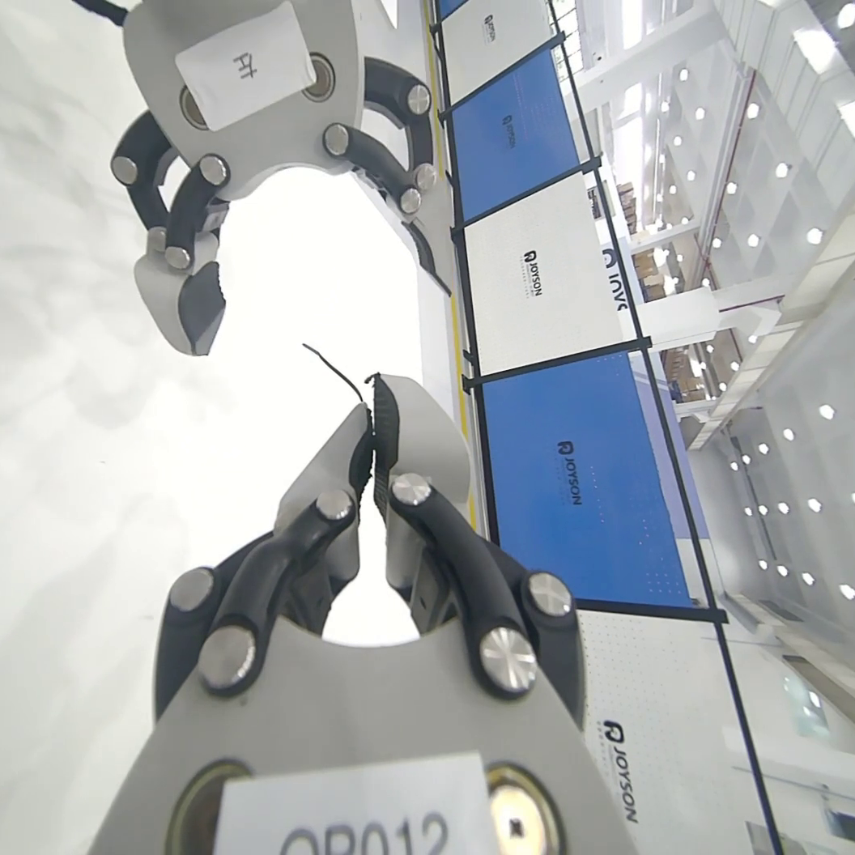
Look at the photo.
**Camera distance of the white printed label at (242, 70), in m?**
It's about 0.111 m away.

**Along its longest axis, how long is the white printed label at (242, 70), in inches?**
It's 1.5 in long.

